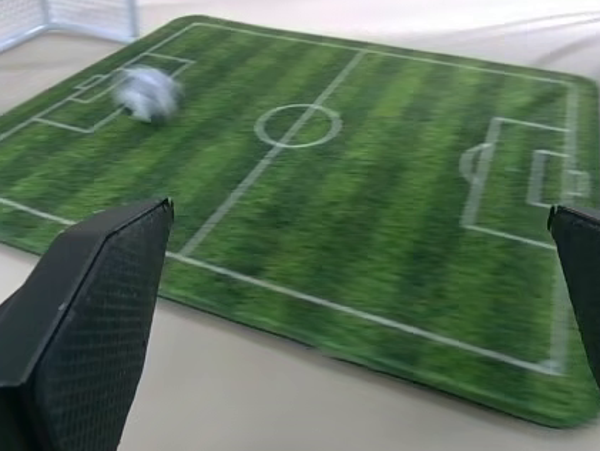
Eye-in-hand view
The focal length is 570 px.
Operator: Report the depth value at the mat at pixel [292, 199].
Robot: 19.6 cm
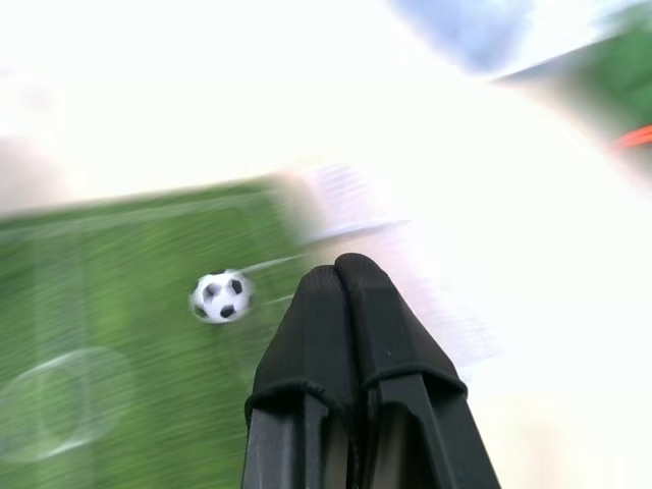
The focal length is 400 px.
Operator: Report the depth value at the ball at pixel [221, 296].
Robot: 18.4 cm
